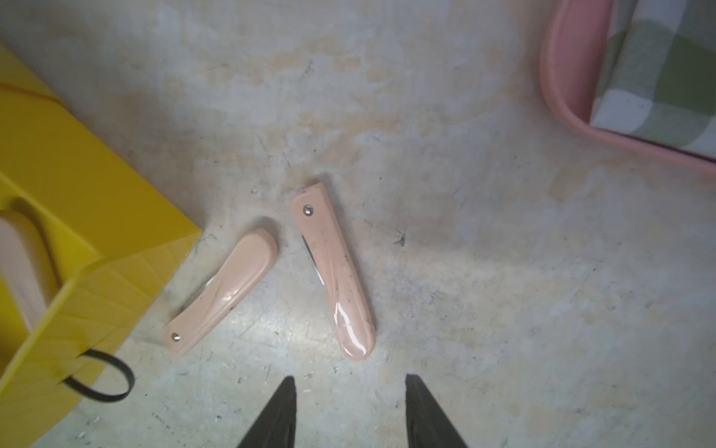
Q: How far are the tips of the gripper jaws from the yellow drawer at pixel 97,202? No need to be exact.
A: ~0.13 m.
